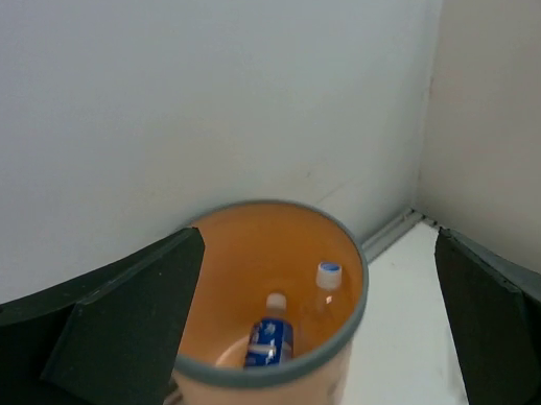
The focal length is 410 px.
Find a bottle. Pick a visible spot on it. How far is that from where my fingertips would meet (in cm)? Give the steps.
Where the fingertips would meet: at (314, 238), depth ≈ 14.9 cm
Bottle: at (272, 335), depth ≈ 54.1 cm
Forward = object depth - fingertip depth = 54.1 - 14.9 = 39.2 cm
Right of the fingertips ≈ -7.4 cm
Down from the fingertips ≈ 17.8 cm
Total distance = sqrt(forward^2 + right^2 + down^2) = sqrt(39.2^2 + (-7.4)^2 + 17.8^2) = 43.7 cm
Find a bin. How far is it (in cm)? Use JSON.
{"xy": [267, 246], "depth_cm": 55.9}
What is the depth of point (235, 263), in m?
0.551
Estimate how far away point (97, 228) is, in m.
0.424
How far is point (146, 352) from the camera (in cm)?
10.7
